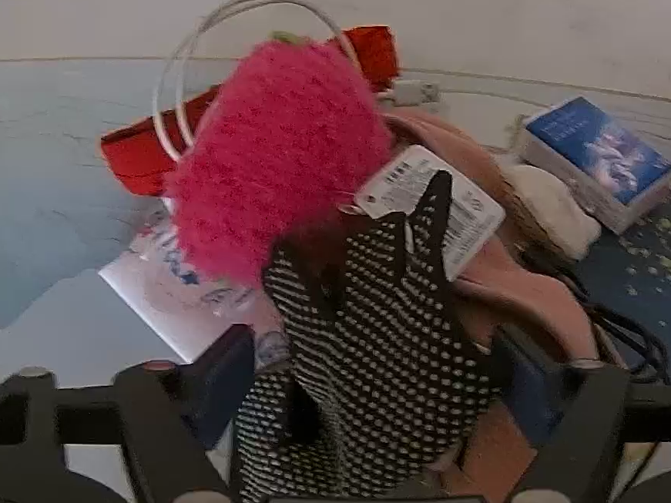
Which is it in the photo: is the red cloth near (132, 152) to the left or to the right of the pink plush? left
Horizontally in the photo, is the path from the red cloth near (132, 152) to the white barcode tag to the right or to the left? right
